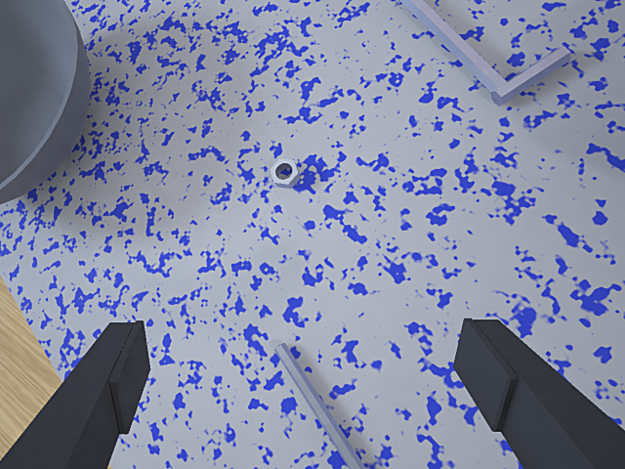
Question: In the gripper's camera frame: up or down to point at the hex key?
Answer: up

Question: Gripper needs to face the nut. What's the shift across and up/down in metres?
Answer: left by 0.001, then up by 0.013

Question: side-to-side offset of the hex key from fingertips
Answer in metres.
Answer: right by 0.089

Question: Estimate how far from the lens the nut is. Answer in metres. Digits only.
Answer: 0.211

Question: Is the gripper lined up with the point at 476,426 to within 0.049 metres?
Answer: No.

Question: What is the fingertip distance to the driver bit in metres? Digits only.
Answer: 0.086

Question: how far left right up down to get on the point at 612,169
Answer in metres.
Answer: right by 0.133, then up by 0.023

